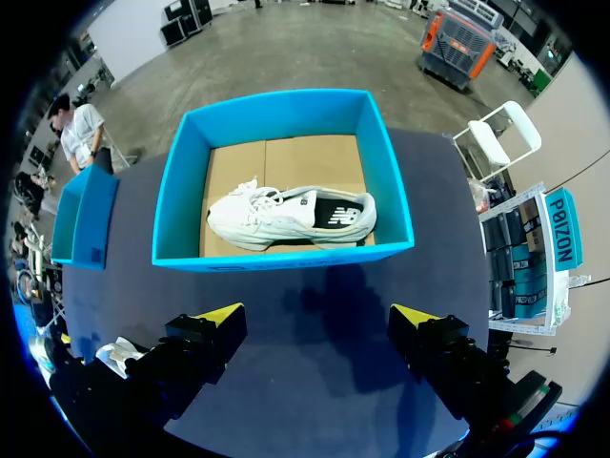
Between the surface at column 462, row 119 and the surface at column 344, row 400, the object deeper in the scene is the surface at column 462, row 119.
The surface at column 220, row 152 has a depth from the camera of 410 millimetres.
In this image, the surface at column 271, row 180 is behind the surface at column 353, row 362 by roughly 74 millimetres.
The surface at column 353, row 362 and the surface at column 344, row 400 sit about 96 millimetres from each other.
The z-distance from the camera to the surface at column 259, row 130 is 385 millimetres.
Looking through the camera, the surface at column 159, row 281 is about 344 millimetres away.
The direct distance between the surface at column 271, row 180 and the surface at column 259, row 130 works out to 122 millimetres.
